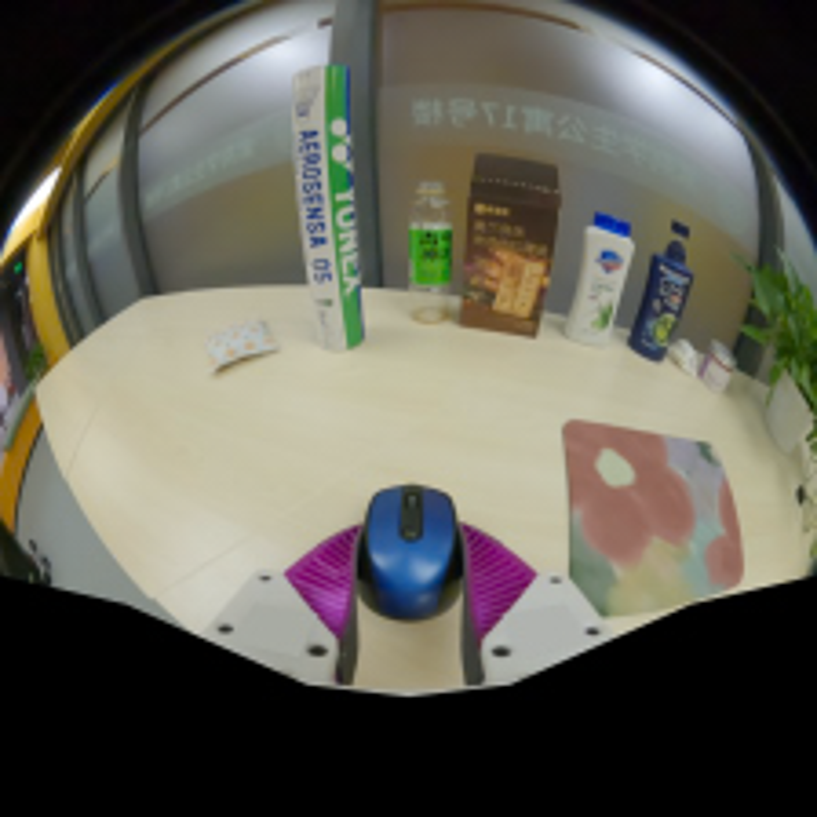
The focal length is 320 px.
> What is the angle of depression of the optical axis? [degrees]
43
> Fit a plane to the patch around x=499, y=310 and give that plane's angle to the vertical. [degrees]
1
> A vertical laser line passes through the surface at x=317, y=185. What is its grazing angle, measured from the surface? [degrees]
0
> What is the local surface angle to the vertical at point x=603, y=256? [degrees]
0
